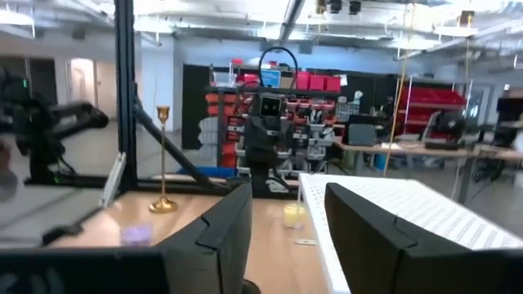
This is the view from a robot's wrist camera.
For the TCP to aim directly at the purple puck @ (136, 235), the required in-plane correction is 22.3 centimeters to the left and 23.6 centimeters down.
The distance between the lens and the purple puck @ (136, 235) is 44.1 centimeters.
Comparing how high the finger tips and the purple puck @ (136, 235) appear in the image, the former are higher.
